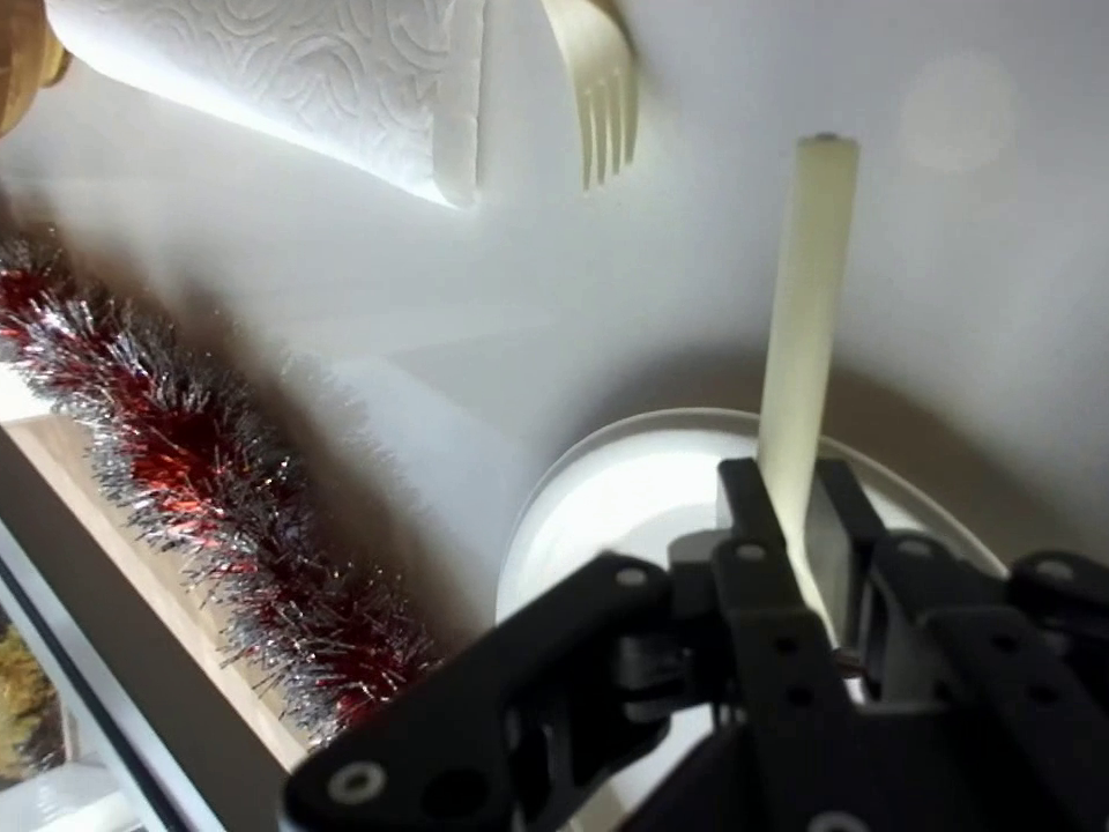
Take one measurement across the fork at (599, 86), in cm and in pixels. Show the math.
Real span ≈ 2.0 cm
Edges: (574, 93), (637, 78)
Apparent span = √((637 - 574)² + (93 - 78)²) = 65 px
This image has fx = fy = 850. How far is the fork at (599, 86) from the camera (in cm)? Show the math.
Distance = focal length × real span / apparent span = 850 × 2.0 / 65 = 26.2 cm
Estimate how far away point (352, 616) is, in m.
0.404
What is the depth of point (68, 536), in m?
0.609
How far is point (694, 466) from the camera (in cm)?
25.4
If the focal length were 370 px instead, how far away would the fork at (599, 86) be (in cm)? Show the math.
Distance = focal length × real span / apparent span = 370 × 2.0 / 65 = 11.4 cm
